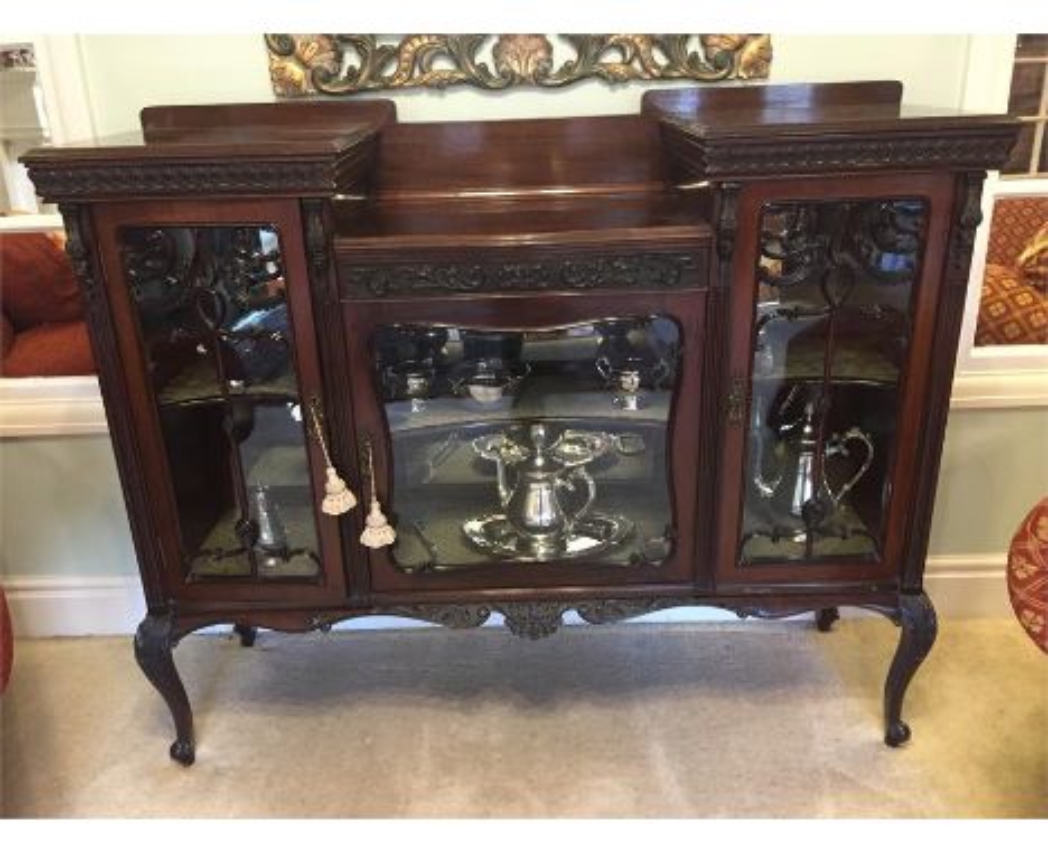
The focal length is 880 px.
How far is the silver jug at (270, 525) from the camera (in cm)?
139.7
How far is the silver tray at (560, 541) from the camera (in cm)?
142.4
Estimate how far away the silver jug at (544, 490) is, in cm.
143.0
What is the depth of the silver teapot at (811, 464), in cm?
138.7
